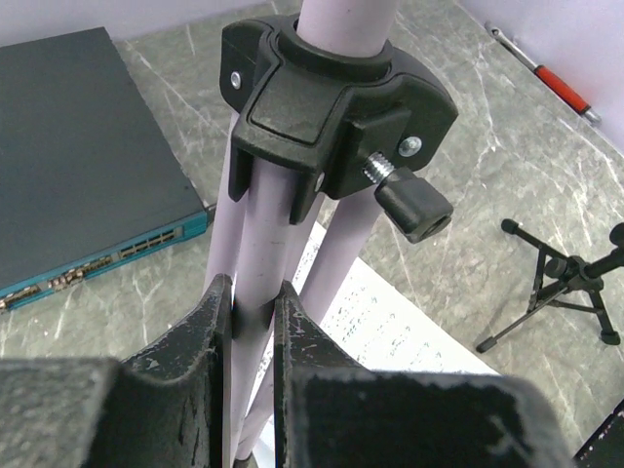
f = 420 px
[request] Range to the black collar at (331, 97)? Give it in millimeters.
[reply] 104 mm
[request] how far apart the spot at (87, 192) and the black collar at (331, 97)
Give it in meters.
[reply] 0.366 m
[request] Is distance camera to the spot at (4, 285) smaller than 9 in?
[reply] no
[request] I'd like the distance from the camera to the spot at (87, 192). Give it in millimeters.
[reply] 393 mm
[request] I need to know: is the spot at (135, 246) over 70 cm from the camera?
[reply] no
